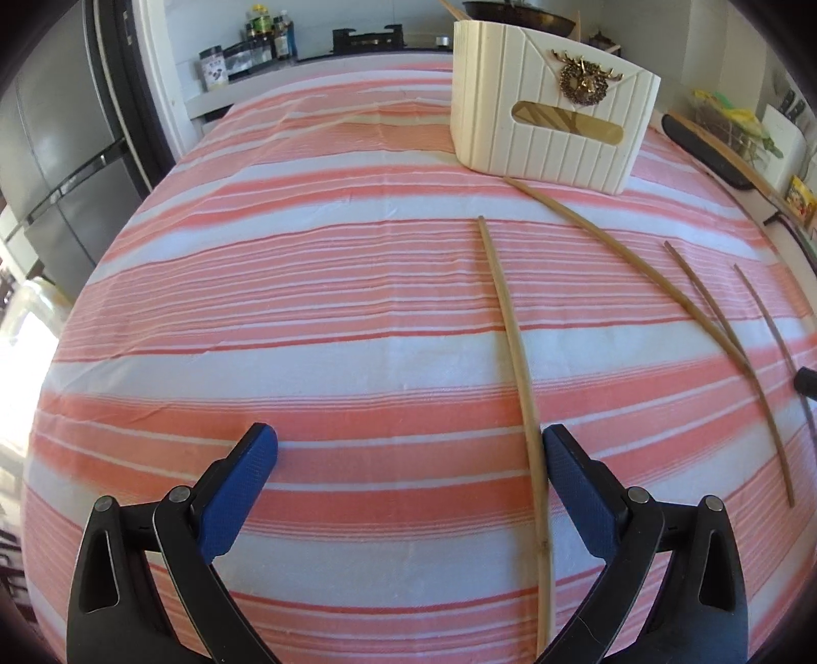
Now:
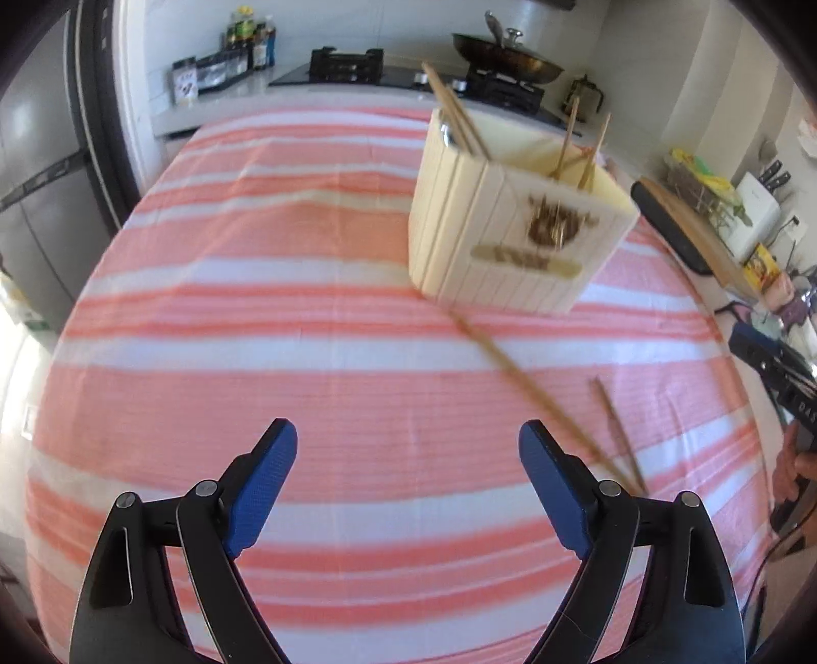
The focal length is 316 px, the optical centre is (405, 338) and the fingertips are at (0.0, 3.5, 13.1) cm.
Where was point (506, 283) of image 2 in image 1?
[554, 149]
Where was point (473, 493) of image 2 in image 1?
[565, 329]
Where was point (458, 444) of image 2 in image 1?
[538, 280]
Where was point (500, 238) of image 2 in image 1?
[536, 94]
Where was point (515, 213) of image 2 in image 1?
[544, 67]
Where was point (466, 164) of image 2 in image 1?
[489, 31]
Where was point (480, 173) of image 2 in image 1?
[503, 34]
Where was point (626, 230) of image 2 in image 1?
[651, 92]
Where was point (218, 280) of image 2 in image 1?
[263, 178]
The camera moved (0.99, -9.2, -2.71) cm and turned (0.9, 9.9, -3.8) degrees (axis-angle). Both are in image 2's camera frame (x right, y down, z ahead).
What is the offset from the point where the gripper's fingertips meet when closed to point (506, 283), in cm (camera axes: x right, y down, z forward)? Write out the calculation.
Same point in image 1: (554, 149)
Lens distortion: too large to triangulate
Estimated depth ~ 23.5 cm
Right of the camera ~ 7.9 cm
Down from the camera ~ -4.3 cm
Offset = (right, down, depth) - fingertips = (7.9, -4.3, 23.5) - (0.0, 3.5, 13.1) = (7.9, -7.8, 10.4) cm
Between the fingers? no
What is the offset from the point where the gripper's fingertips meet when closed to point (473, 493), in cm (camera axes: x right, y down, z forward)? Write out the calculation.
Same point in image 1: (565, 329)
Lens distortion: too large to triangulate
Estimated depth ~ 17.4 cm
Right of the camera ~ 4.1 cm
Down from the camera ~ 9.5 cm
Offset = (right, down, depth) - fingertips = (4.1, 9.5, 17.4) - (0.0, 3.5, 13.1) = (4.1, 6.0, 4.3) cm
Between the fingers? no
